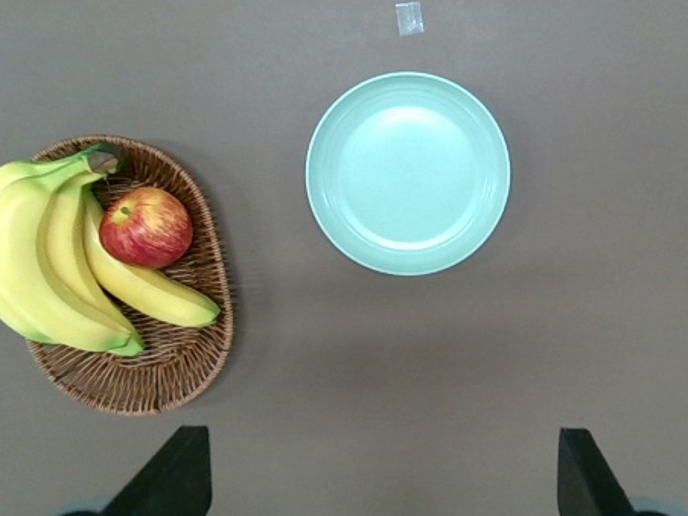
Set the gripper width for the pale mint-green round plate: how wide is it? About 196 millimeters, judging by the image.
How much is the distance from the pale mint-green round plate at column 407, row 157 to the wicker basket at column 180, row 363? approx 312 millimeters
How far away from the viewer does the wicker basket sit? 599 millimeters, roughly.
